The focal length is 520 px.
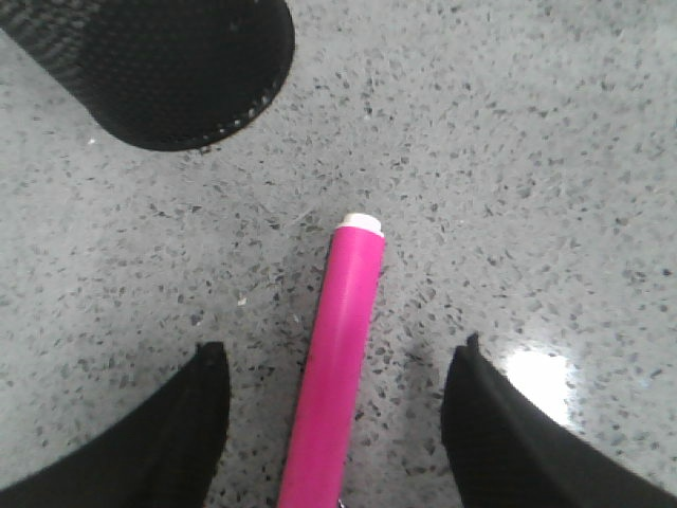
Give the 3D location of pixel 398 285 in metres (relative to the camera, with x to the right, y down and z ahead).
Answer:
(0.018, 0.016, 0.161)

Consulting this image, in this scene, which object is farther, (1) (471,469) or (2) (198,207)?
(2) (198,207)

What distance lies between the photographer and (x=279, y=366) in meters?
0.158

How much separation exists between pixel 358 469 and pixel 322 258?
0.062 m

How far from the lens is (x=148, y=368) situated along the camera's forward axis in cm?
16.2

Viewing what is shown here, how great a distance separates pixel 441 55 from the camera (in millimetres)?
185

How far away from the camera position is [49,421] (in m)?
0.160

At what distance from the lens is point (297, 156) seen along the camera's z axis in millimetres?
179

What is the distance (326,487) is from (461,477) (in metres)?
0.046

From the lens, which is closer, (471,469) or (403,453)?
(471,469)

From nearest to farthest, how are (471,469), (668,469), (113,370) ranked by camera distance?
(471,469)
(668,469)
(113,370)

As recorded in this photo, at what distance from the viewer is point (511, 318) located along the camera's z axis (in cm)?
15.4

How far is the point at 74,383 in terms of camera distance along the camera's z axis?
0.163 m

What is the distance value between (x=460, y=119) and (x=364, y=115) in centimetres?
3.3

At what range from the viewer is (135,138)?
18.0 centimetres

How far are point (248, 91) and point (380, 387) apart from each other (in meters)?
0.105

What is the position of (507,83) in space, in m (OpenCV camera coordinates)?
(0.057, -0.051, 0.178)

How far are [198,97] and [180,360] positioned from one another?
0.082 m

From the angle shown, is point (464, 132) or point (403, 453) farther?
point (464, 132)

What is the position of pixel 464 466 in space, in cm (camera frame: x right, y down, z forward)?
(2.4, 4.4, 10.0)

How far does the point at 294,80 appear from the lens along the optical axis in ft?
0.616

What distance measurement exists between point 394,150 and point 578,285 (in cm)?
7.0

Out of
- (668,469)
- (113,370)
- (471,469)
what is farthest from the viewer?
(113,370)
